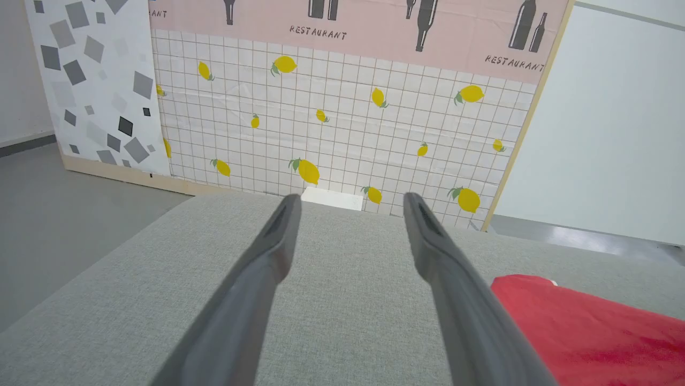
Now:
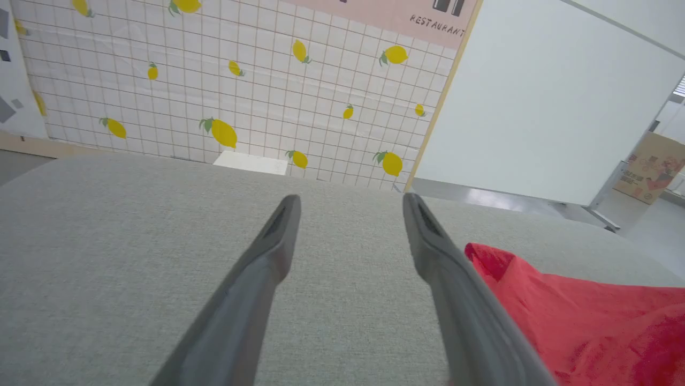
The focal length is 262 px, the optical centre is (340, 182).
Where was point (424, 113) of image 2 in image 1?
[502, 148]
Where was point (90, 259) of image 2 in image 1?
hidden
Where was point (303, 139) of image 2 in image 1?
[378, 175]
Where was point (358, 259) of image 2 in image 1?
hidden
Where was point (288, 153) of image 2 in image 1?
[363, 189]
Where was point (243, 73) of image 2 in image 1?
[328, 119]
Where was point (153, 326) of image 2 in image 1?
[298, 339]
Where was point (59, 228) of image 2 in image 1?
[215, 253]
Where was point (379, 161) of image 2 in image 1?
[454, 197]
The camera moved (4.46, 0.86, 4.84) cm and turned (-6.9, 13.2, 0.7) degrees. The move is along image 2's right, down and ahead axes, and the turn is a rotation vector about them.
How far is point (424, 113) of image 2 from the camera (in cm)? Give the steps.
In image 1: (502, 148)
Lens distortion: small
Without the rotation = (502, 148) rotated by (6.9, -13.2, -0.7) degrees = (430, 119)
Disparity in x = 430 - 424 = 6 px, too small to triangulate
Estimated depth: about 88.0 cm
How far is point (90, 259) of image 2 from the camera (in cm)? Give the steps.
In image 1: hidden, so can't triangulate
Estimated depth: about 21.5 cm
